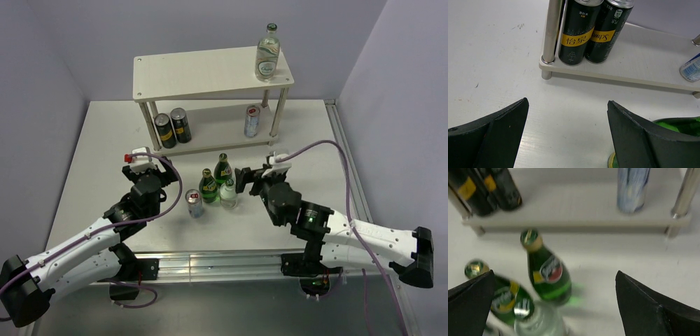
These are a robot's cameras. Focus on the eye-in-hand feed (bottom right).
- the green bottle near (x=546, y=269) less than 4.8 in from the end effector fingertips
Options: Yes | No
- No
